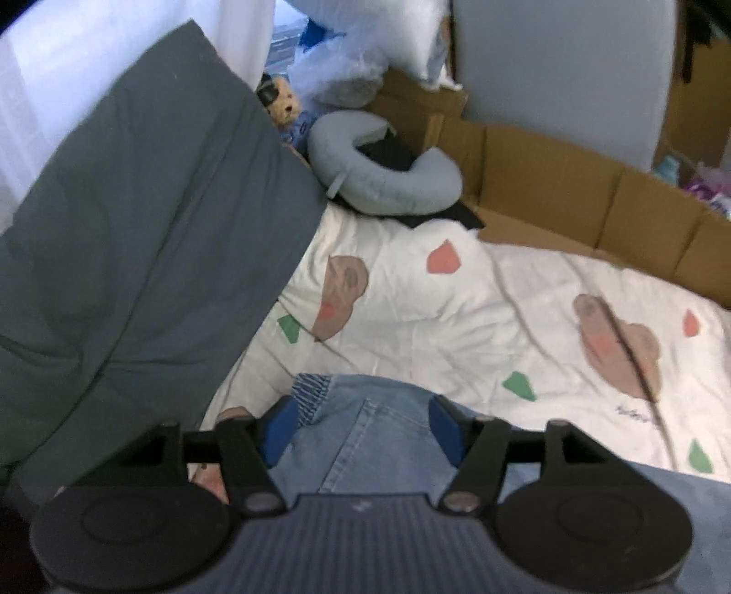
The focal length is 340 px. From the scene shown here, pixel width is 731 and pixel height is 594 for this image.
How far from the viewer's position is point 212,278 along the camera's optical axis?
48.2 centimetres

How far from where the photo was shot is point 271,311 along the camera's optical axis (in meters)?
0.576

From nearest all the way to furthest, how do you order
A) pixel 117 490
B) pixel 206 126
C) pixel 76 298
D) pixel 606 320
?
pixel 117 490
pixel 76 298
pixel 206 126
pixel 606 320

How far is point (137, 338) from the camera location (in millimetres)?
400

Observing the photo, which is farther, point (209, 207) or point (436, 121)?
point (436, 121)

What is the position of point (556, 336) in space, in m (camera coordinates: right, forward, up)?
(0.307, 0.483, -0.035)

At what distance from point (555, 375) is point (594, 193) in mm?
400

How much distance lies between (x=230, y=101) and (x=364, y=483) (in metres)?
0.575

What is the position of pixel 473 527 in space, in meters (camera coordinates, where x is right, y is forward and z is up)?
(0.019, 0.050, -0.038)

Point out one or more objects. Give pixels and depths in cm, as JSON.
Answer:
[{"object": "grey neck pillow", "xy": [389, 173], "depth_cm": 57.1}, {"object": "teddy bear", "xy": [286, 107], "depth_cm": 55.8}, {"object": "white printed bedspread", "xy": [457, 311], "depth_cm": 53.0}, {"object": "dark grey pillow", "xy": [136, 228], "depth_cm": 37.3}]

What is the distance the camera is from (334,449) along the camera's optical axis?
14.33 inches

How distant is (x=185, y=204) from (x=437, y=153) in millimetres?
498

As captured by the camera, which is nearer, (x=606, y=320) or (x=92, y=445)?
(x=92, y=445)

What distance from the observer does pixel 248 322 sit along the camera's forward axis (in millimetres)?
545

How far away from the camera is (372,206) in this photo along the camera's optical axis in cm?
60.4

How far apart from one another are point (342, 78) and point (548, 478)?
0.712 meters

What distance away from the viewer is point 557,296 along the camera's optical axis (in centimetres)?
53.0

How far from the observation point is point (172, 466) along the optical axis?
0.065 m
